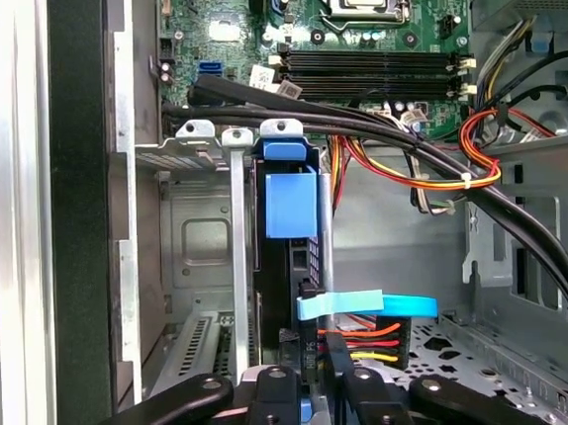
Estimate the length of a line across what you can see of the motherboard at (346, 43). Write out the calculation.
Physical size ≈ 24.4 cm
Edge pixels: (159, 43), (467, 43)
Apparent size = 467 − 159 = 308 px
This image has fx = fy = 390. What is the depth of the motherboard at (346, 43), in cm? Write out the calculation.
Depth = focal length × physical size ÷ apparent size = 390 × 24.4 ÷ 308 = 30.9 cm
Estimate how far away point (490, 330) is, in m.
0.304
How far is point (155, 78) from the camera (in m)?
0.287
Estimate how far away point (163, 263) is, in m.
0.304
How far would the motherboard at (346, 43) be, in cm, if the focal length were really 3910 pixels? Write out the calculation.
Depth = focal length × physical size ÷ apparent size = 3910 × 24.4 ÷ 308 = 309.8 cm
